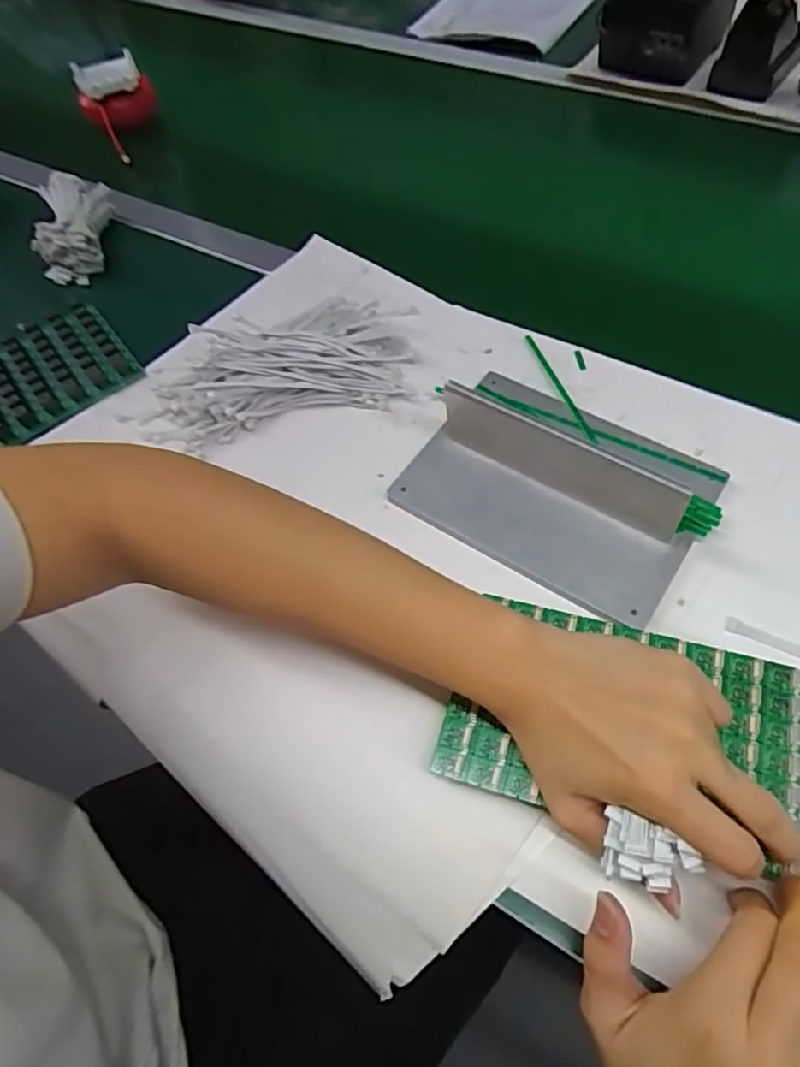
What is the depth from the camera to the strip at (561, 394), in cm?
45.9
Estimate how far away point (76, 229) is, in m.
0.550
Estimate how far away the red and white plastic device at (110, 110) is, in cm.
65.7
